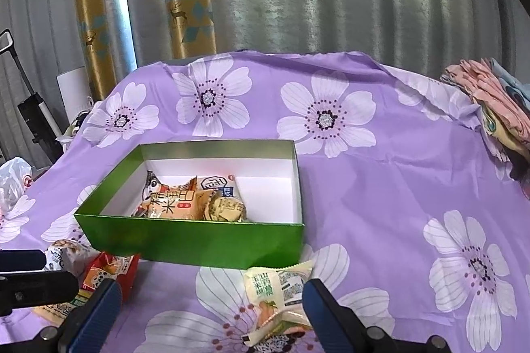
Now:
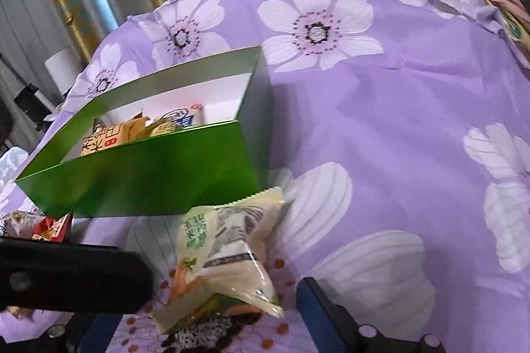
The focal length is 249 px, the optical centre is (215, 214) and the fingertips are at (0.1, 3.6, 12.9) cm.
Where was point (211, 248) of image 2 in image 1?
[283, 296]
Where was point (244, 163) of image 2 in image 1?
[294, 245]
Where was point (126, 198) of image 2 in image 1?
[192, 253]
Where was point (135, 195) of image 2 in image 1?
[201, 253]
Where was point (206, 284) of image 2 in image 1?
[281, 316]
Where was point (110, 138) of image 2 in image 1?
[183, 202]
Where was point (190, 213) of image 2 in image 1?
[252, 271]
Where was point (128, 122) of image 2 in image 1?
[198, 191]
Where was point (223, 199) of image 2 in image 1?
[275, 264]
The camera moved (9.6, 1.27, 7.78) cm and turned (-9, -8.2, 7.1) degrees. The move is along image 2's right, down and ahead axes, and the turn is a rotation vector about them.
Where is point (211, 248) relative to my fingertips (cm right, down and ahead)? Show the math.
Same point in image 1: (283, 296)
Lens distortion: too large to triangulate
Depth by eye ≈ 12.1 cm
Right of the camera = (x - centre x) · depth / focal length = (211 - 215) · 12.1 / 249 = -0.2 cm
Down from the camera = (y - centre y) · depth / focal length = (248 - 214) · 12.1 / 249 = 1.7 cm
From the fingertips = (right, down, depth) - fingertips = (-0.2, 1.7, 12.1) - (0.1, 3.6, 12.9) = (-0.3, -1.9, -0.8) cm
Between the fingers? no
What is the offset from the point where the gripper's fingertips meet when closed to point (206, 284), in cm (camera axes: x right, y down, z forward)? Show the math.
Same point in image 1: (281, 316)
Lens distortion: too large to triangulate
Depth by eye ≈ 10.9 cm
Right of the camera = (x - centre x) · depth / focal length = (206 - 215) · 10.9 / 249 = -0.4 cm
Down from the camera = (y - centre y) · depth / focal length = (284 - 214) · 10.9 / 249 = 3.1 cm
From the fingertips = (right, down, depth) - fingertips = (-0.4, 3.1, 10.9) - (0.1, 3.6, 12.9) = (-0.5, -0.5, -2.0) cm
Between the fingers? maybe
